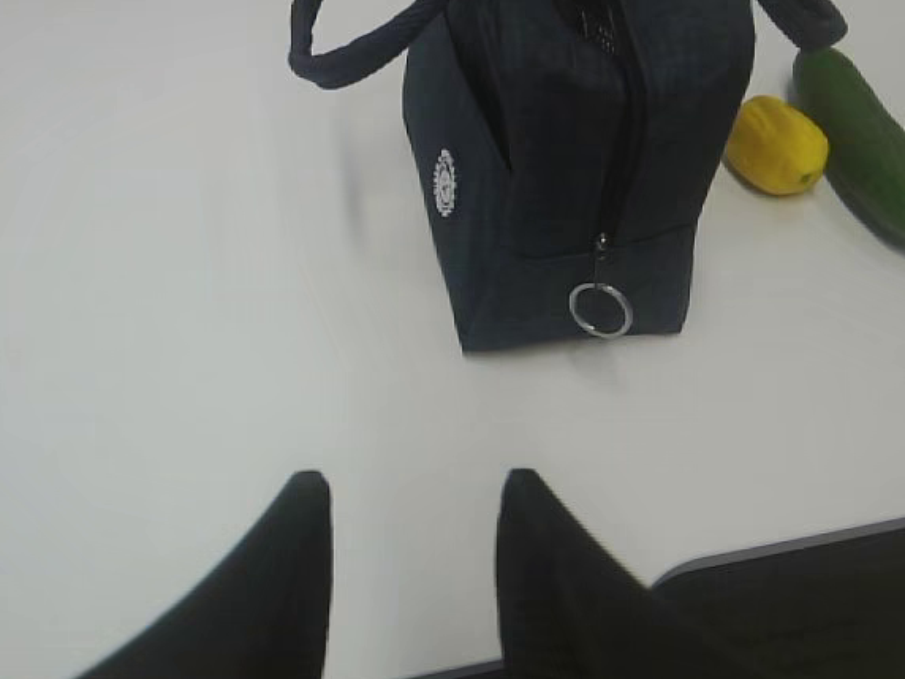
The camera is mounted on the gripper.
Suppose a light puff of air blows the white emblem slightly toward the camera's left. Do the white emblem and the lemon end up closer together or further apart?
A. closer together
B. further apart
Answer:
B
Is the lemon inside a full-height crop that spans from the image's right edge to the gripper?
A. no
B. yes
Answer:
B
